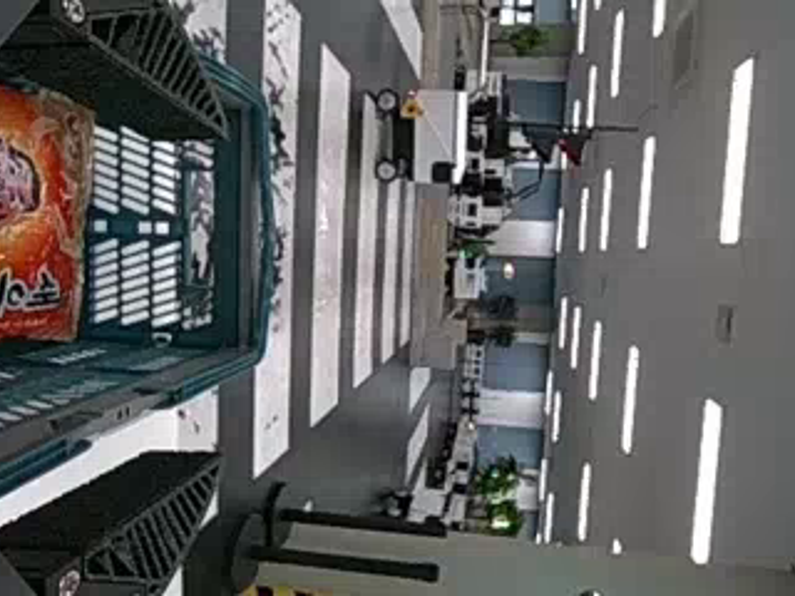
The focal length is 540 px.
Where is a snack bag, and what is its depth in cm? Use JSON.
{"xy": [33, 130], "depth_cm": 31.8}
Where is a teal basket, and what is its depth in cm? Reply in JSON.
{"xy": [180, 266], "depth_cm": 42.2}
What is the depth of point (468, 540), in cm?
296.7
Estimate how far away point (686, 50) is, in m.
4.989
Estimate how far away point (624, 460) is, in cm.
642.1
